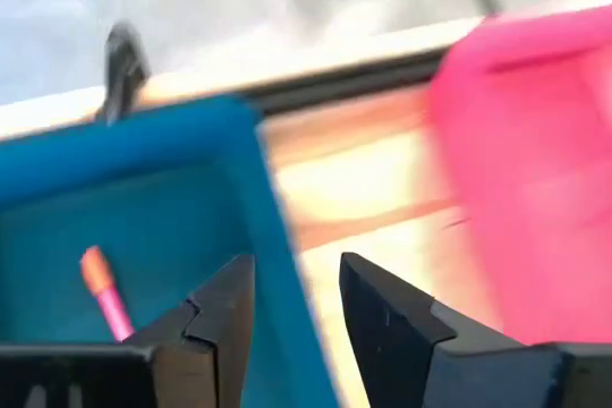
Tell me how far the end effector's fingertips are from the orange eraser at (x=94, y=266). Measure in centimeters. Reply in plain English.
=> It's 15.9 centimeters.
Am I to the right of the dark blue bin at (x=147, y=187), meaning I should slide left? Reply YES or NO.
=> YES
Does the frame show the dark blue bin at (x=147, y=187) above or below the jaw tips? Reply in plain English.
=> In the frame, the dark blue bin at (x=147, y=187) is above the jaw tips.
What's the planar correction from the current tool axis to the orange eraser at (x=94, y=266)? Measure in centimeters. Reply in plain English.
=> Move 11.5 centimeters to the left and 5.2 centimeters down.
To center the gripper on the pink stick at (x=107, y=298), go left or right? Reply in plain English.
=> Left, as far as I can tell.
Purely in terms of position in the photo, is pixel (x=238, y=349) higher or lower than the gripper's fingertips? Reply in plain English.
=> In the photo, pixel (x=238, y=349) appears lower than the gripper's fingertips.
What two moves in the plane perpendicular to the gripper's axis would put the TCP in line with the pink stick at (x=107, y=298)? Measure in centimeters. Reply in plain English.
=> In the gripper's frame, pointing the fingers straight at the pink stick at (x=107, y=298) calls for a shift of 10.7 centimeters to the left and 6.9 centimeters down.
